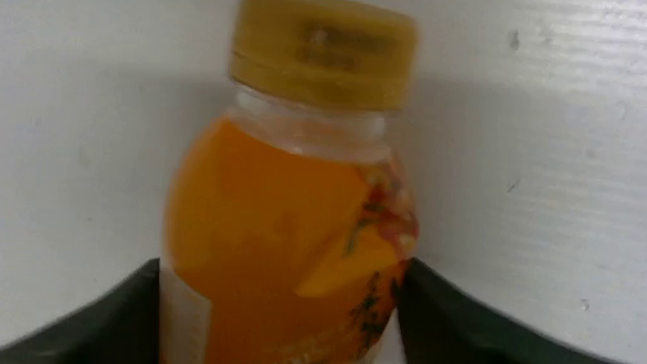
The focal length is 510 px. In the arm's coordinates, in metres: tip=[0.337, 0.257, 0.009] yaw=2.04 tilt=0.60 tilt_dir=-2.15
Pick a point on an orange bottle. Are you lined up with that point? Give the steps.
Orange bottle: pixel (282, 265)
Going straight down, the gripper lands at: (281, 270)
Error right in the picture ≈ 0.015 m
Error up in the picture ≈ 0.024 m
Picture right, in the arm's axes = (cos(yaw), sin(yaw)) = (cos(2.04), sin(2.04)) = (-0.452, 0.892)
Picture up, in the arm's axes = (-sin(yaw), cos(yaw)) = (-0.892, -0.452)
Move = error right × picture right + error up × picture up = 0.015 × (-0.452, 0.892) + 0.024 × (-0.892, -0.452) = (-0.028, 0.003) m
Goal = tip + move = (0.337, 0.257) + (-0.028, 0.003) = (0.309, 0.260) m
Length of the move = √((-0.028)² + 0.003²) = 0.028 m
Lined up (within 0.02 m)? 0.028 ≥ 0.02, so no
